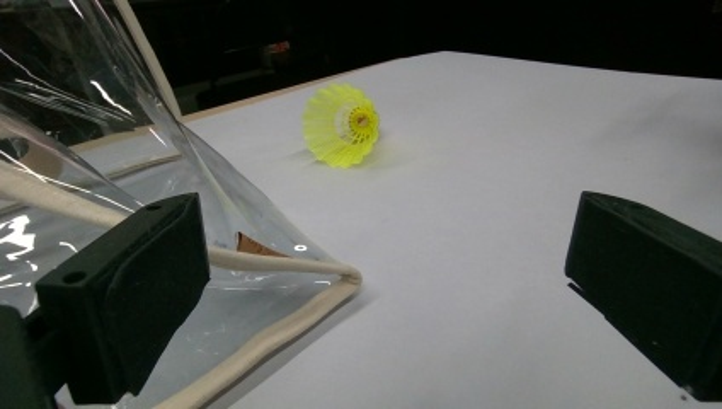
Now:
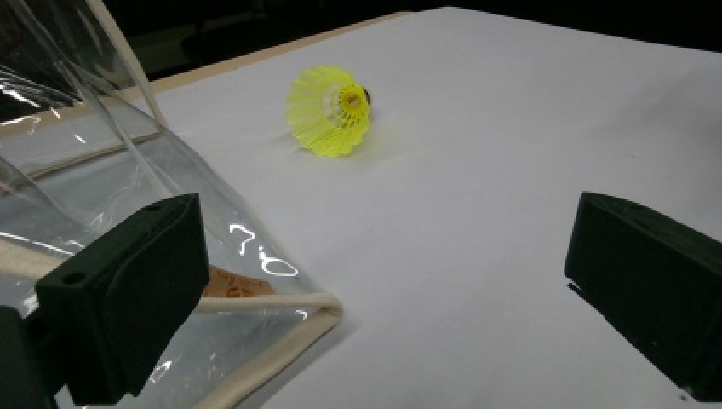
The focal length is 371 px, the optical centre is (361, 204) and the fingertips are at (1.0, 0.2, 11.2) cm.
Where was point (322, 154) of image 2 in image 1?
[335, 165]
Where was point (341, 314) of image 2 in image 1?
[360, 283]
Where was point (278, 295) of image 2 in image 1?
[303, 259]
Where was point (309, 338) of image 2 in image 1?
[330, 303]
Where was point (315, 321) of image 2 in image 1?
[336, 289]
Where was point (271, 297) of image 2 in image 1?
[297, 259]
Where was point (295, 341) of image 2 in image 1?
[318, 306]
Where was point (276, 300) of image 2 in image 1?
[302, 262]
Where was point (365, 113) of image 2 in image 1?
[374, 129]
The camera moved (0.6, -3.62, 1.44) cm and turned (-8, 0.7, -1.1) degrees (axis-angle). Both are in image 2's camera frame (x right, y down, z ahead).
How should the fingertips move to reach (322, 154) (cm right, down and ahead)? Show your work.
Same point in image 1: (335, 165)
Lens distortion: small
Without the rotation = (335, 165) rotated by (8, -0.7, 1.1) degrees = (331, 111)
Disparity in y = 111 - 154 = -43 px
Pixels from centre = 111 - 204 = -93 px
Depth = (focal length * move down - pixels from centre * move ahead) / disparity = (371 * (-3.62) - (-93) * 1.44) / (-43) = (-1343.02 - (-133.92)) / (-43) = -1209.1 / (-43) = 28.1 cm
Right of the camera = (x - centre x) * depth / focal length = (322 - 361) * 28.1 / 371 = -3.0 cm
Down from the camera = (y - centre y) * depth / focal length = (154 - 204) * 28.1 / 371 = -3.8 cm
Offset = (right, down, depth) - fingertips = (-3.0, -3.8, 28.1) - (1.0, 0.2, 11.2) = (-4.0, -4.0, 16.9) cm
Would closing now pinch that exact spot? no
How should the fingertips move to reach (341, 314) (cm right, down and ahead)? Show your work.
Same point in image 1: (360, 283)
Lens distortion: small
Without the rotation = (360, 283) rotated by (8, -0.7, 1.1) degrees = (355, 230)
Disparity in y = 230 - 314 = -84 px
Pixels from centre = 230 - 204 = 26 px
Depth = (focal length * move down - pixels from centre * move ahead) / disparity = (371 * (-3.62) - 26 * 1.44) / (-84) = (-1343.02 - 37.44) / (-84) = -1380.46 / (-84) = 16.4 cm
Right of the camera = (x - centre x) * depth / focal length = (341 - 361) * 16.4 / 371 = -0.9 cm
Down from the camera = (y - centre y) * depth / focal length = (314 - 204) * 16.4 / 371 = 4.9 cm
Offset = (right, down, depth) - fingertips = (-0.9, 4.9, 16.4) - (1.0, 0.2, 11.2) = (-1.9, 4.7, 5.2) cm
Would closing now pinch that exact spot? no
